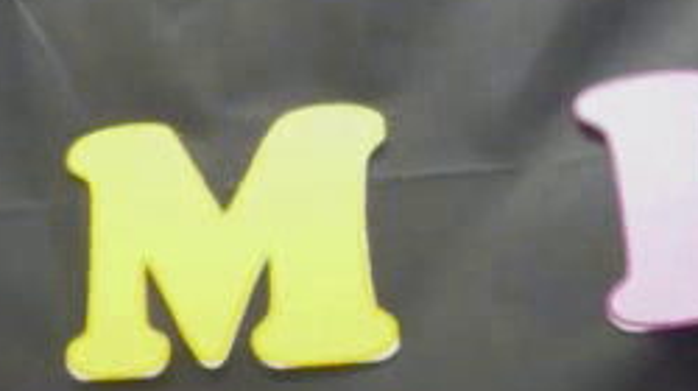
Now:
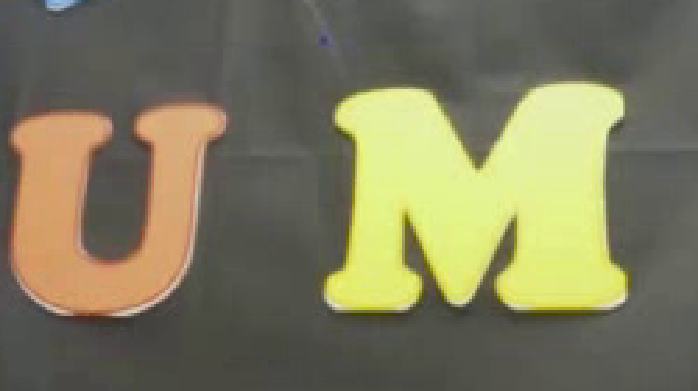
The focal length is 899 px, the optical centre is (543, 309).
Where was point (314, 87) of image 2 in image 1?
[44, 128]
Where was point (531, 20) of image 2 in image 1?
[281, 38]
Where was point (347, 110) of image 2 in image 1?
[80, 152]
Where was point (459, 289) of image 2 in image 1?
[211, 348]
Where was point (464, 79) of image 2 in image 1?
[207, 109]
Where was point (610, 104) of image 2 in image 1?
[369, 127]
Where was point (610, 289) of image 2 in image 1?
[379, 337]
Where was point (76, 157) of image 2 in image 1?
out of view
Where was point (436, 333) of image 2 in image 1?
out of view
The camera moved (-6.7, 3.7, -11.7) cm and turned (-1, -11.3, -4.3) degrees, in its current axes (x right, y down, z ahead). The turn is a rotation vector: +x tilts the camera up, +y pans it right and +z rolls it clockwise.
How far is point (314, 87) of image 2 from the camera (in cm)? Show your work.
Match in image 1: (44, 128)
Lens distortion: too large to triangulate
Estimated depth ≈ 106.4 cm
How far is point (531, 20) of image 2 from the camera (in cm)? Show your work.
Match in image 1: (281, 38)
Lens distortion: too large to triangulate
Estimated depth ≈ 106.2 cm
